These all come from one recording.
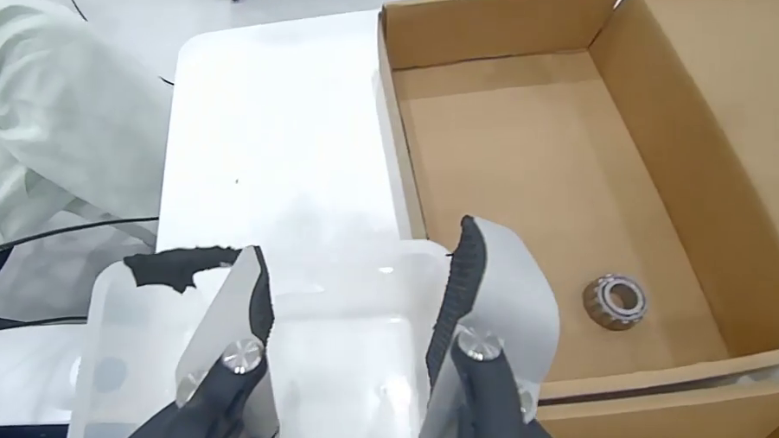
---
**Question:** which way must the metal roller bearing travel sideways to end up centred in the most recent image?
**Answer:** left

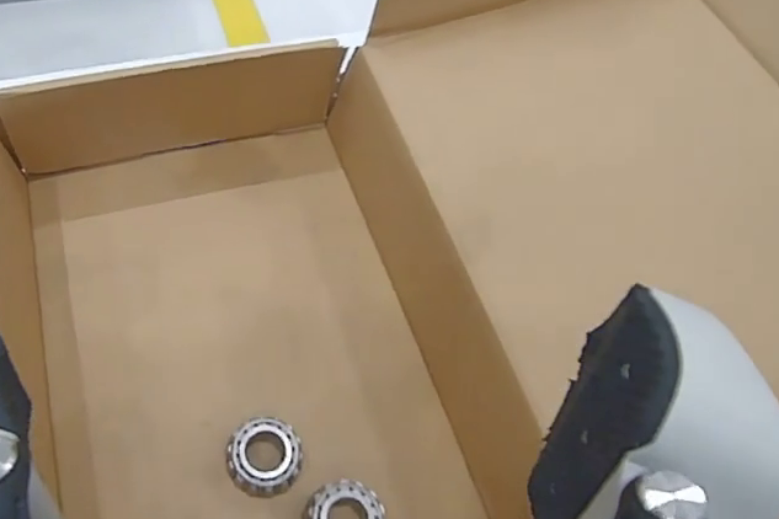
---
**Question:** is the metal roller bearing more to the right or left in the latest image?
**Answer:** left

